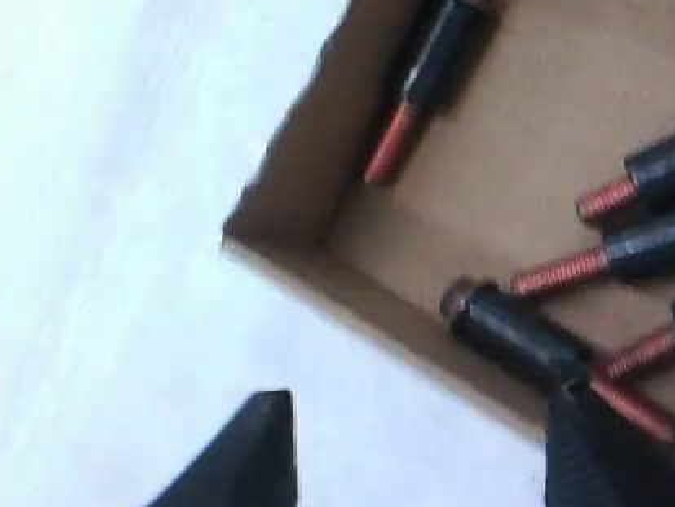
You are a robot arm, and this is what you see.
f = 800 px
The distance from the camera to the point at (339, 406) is 10.8 inches.
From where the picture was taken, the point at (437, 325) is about 9.7 inches away.
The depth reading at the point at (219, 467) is 3.8 inches.
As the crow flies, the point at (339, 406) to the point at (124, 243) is 4.4 inches.
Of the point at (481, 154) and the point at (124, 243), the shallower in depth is the point at (481, 154).
